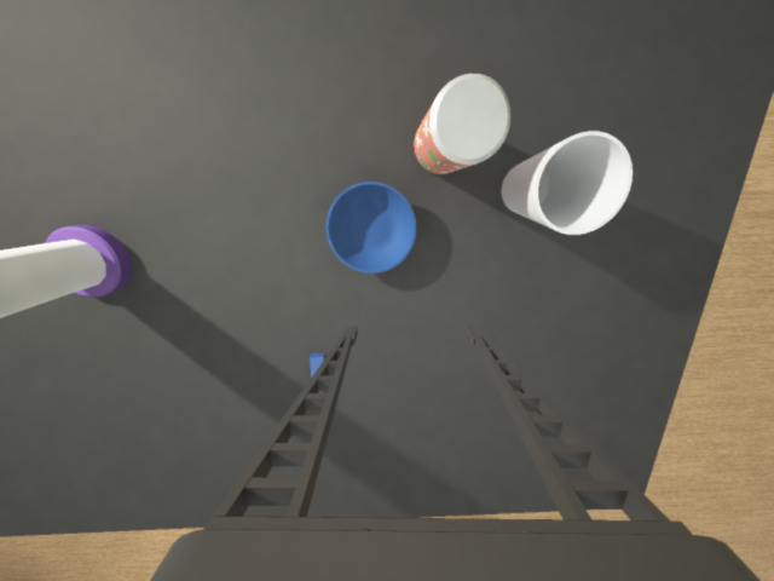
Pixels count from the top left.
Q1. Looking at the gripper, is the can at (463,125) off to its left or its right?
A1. That's right.

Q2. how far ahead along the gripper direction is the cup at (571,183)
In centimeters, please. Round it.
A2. Estimated 19cm.

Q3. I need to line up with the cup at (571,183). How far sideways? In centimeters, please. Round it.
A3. Best guess: 19cm right.

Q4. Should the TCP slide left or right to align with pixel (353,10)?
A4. Left, I think.

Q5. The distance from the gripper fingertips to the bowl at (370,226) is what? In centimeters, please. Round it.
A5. It measures 22cm.

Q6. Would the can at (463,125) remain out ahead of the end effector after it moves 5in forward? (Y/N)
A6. N.

